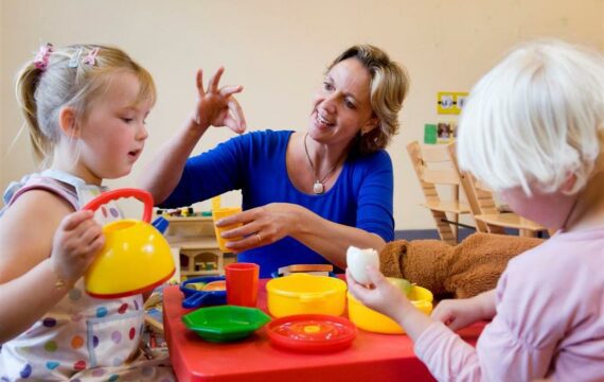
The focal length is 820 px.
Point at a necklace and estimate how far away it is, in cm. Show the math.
Position in the image: (317, 179)
Endpoints: (306, 133), (324, 191)
Apparent size = sqrt((324 - 306)**2 + (191 - 133)**2) = 61 px
Real size ~ 14.2 cm
Depth = focal length * real size / apparent size = 820 * 14.2 / 61 = 190.9 cm
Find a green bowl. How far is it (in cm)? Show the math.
Position in the image: (225, 323)
Endpoints: (184, 324), (269, 320)
Apparent size = sqrt((269 - 184)**2 + (324 - 320)**2) = 85 px
Real size ~ 12.8 cm
Depth = focal length * real size / apparent size = 820 * 12.8 / 85 = 123.5 cm
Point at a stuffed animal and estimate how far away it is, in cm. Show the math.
Position in the image: (454, 262)
Endpoints: (379, 266), (543, 241)
Apparent size = sqrt((543 - 379)**2 + (266 - 241)**2) = 166 px
Real size ~ 28.9 cm
Depth = focal length * real size / apparent size = 820 * 28.9 / 166 = 142.8 cm
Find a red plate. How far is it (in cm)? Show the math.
Position in the image: (312, 332)
Endpoints: (266, 331), (355, 333)
Apparent size = sqrt((355 - 266)**2 + (333 - 331)**2) = 89 px
Real size ~ 13.1 cm
Depth = focal length * real size / apparent size = 820 * 13.1 / 89 = 120.7 cm
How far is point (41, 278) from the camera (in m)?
1.144
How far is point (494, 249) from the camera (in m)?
1.413
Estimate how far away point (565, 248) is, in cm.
100.4
